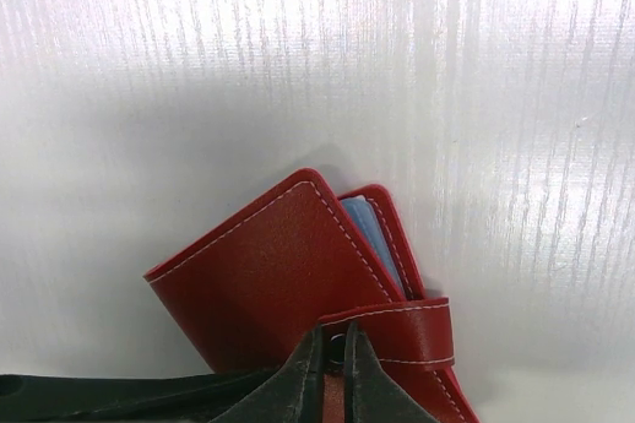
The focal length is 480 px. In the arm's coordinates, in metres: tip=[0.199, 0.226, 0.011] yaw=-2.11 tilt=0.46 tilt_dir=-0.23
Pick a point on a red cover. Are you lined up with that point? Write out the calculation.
Red cover: pixel (287, 265)
Where the gripper would land: (339, 331)
Offset right in the picture ~ -0.012 m
Offset up in the picture ~ 0.028 m
Picture right, in the arm's axes = (cos(yaw), sin(yaw)) = (cos(-2.11), sin(-2.11)) = (-0.513, -0.858)
Picture up, in the arm's axes = (-sin(yaw), cos(yaw)) = (0.858, -0.513)
Move = offset right * picture right + offset up * picture up = -0.012 * (-0.513, -0.858) + 0.028 * (0.858, -0.513) = (0.030, -0.004) m
Target = tip + move = (0.199, 0.226) + (0.030, -0.004) = (0.229, 0.222) m
Distance to move = sqrt(0.030**2 + (-0.004)**2) = 0.030 m
Lined up (within 0.02 m)? 0.030 >= 0.02, so no
